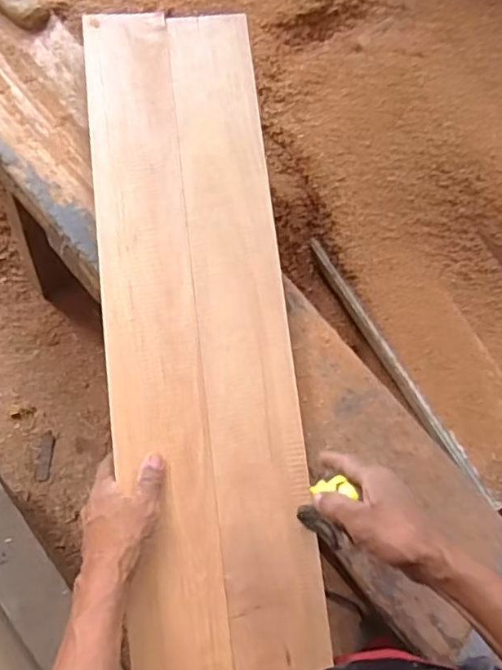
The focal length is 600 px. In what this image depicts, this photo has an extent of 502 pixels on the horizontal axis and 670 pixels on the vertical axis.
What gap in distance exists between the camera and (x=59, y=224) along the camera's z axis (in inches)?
28.56

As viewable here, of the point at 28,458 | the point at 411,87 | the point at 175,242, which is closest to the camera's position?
the point at 175,242

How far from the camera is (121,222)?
69.1 cm

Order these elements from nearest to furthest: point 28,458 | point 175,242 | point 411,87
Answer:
point 175,242
point 411,87
point 28,458

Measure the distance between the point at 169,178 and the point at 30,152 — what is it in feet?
0.62

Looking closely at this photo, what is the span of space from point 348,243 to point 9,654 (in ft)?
3.01

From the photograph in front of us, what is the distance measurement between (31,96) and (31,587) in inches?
32.51

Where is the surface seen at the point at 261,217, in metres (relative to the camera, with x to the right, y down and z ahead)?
(0.011, -0.137, 0.721)

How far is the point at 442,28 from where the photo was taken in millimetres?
957

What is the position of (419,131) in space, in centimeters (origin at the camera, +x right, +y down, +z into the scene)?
(24.4, -29.6, 92.5)

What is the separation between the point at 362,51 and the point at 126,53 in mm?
391

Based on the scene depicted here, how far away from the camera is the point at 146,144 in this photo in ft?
2.35

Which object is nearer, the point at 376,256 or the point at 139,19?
the point at 139,19

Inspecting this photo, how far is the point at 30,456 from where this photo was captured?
128.8cm

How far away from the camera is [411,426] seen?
2.372 ft

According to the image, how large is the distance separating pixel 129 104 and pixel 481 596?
24.87 inches

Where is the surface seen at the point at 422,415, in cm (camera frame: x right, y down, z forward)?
(26.6, 12.8, 96.6)

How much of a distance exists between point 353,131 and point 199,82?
11.25 inches

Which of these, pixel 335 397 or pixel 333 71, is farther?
pixel 333 71

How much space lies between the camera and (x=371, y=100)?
936 millimetres

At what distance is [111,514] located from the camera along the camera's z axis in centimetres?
57.7

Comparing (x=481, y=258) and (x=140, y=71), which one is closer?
(x=140, y=71)

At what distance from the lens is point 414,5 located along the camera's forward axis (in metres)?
1.00
